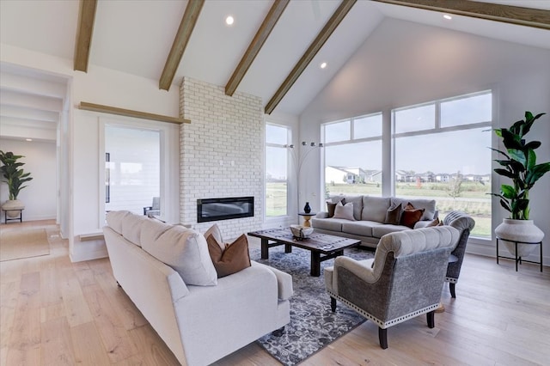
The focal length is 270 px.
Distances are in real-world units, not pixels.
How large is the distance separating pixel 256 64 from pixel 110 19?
2655 millimetres

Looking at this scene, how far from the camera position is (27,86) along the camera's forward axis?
15.1ft

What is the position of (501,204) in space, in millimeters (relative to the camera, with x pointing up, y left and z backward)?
(-339, -3505, -4121)

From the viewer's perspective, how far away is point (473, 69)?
4688 mm

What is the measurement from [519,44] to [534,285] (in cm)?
368

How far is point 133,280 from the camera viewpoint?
2.31 meters

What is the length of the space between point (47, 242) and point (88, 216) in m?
2.13

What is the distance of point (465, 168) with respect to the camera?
4.89 meters

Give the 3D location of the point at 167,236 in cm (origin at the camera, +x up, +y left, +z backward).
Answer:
(-37, 74, -182)

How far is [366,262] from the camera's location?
8.25 ft

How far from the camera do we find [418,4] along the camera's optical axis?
4.01m

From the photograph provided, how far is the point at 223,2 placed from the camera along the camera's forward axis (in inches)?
166

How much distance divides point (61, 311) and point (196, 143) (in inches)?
137

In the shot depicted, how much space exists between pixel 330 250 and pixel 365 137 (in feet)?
12.5

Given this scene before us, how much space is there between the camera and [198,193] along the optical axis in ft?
17.7

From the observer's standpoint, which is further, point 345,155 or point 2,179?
point 2,179

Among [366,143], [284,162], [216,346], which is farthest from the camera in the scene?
[284,162]

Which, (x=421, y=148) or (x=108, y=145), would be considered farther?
(x=108, y=145)

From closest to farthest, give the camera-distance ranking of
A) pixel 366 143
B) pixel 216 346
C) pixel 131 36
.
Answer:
1. pixel 216 346
2. pixel 131 36
3. pixel 366 143

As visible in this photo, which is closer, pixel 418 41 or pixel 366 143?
pixel 418 41

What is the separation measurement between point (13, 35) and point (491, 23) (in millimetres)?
6793

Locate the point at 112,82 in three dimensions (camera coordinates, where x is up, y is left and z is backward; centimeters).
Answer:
(173, 278, -455)

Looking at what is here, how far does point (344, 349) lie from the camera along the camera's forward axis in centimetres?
205
